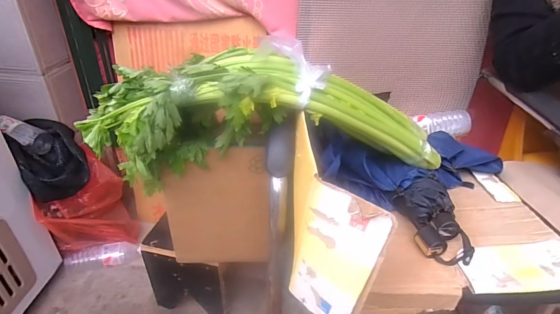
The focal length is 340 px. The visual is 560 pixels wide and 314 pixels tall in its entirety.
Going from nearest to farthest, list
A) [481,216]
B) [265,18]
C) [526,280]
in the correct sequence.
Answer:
[526,280]
[481,216]
[265,18]

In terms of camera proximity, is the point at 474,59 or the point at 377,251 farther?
the point at 474,59

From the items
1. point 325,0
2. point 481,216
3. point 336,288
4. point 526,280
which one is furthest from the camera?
point 325,0

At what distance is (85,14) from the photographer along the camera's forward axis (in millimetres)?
886

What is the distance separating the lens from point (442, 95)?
2.853ft

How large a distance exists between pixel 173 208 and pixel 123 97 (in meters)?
0.237

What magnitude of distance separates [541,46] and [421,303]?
0.494 metres

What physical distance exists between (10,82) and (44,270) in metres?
0.490

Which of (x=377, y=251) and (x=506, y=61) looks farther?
(x=506, y=61)

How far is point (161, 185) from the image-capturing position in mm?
628

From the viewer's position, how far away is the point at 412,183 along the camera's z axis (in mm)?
648

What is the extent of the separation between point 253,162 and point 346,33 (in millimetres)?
414

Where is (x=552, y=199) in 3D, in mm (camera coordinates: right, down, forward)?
(574, 89, 724)

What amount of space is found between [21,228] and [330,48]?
854 millimetres

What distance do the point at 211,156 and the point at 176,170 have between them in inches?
2.68

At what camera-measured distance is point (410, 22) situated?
0.822 metres

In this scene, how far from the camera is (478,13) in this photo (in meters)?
0.788

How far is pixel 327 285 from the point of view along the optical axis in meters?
0.432

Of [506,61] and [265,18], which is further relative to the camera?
[265,18]

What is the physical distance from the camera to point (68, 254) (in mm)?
970

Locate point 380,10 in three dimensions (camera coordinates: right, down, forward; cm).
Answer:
(23.7, -34.5, 81.2)

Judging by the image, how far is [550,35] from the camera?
0.591 meters

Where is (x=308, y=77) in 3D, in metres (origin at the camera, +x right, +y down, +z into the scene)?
(0.042, -0.119, 0.511)
